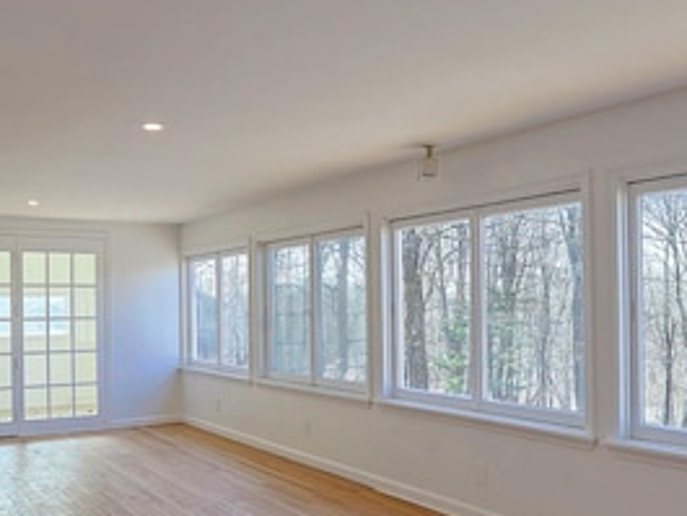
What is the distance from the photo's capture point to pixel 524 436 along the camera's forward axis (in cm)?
442

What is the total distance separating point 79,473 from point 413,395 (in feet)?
9.15

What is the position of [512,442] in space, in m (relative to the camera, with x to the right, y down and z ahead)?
(0.96, 1.07, 4.50)

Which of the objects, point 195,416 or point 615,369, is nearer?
point 615,369

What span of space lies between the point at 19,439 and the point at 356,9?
6415mm

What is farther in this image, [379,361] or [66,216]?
[66,216]

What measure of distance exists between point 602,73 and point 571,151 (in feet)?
2.73

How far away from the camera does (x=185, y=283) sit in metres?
8.77

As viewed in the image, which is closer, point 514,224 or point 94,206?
point 514,224

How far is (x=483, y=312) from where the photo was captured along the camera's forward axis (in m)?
4.91

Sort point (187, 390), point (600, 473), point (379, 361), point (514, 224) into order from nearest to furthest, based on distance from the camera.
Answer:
point (600, 473) < point (514, 224) < point (379, 361) < point (187, 390)

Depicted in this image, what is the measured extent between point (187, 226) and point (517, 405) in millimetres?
5074

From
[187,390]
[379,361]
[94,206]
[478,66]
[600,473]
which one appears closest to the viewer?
[478,66]

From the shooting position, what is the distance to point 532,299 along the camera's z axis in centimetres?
458

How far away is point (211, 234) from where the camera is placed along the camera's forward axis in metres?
8.14

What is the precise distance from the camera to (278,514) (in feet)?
16.0

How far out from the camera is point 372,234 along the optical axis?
5704 millimetres

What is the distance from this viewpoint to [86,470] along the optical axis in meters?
6.14

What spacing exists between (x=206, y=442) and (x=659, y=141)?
204 inches

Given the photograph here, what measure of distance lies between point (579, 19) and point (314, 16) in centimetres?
92

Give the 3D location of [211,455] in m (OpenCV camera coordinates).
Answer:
(-1.20, 1.77, 6.81)

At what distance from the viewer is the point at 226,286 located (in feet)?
26.4

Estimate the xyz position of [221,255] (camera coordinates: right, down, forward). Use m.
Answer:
(-1.29, -0.01, 8.04)
